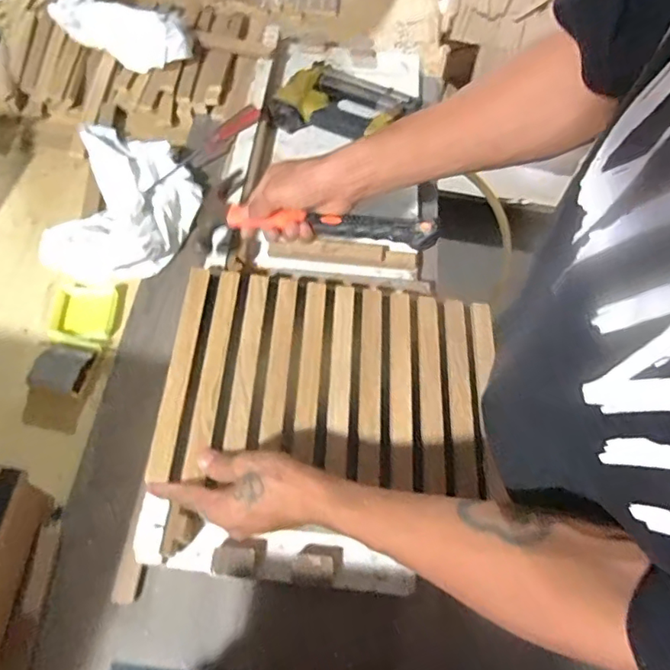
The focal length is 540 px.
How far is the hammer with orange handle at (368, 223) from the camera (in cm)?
56.3
